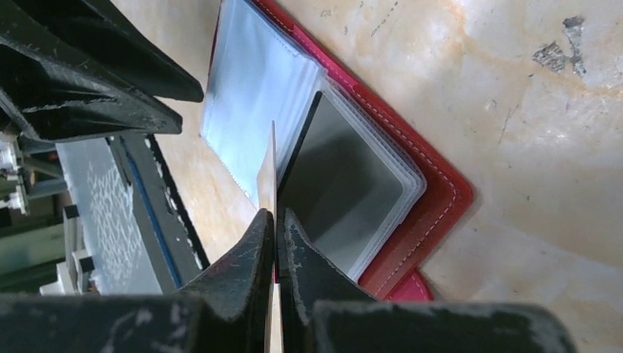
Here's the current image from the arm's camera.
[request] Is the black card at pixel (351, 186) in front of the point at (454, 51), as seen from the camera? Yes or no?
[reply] no
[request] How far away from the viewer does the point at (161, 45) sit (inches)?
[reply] 12.0 inches
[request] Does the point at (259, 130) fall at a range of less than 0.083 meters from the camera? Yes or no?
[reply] no
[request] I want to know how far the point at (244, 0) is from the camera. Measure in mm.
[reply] 186 millimeters
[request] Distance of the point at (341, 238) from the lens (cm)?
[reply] 16.4 centimeters
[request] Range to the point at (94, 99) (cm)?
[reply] 20.0 centimeters
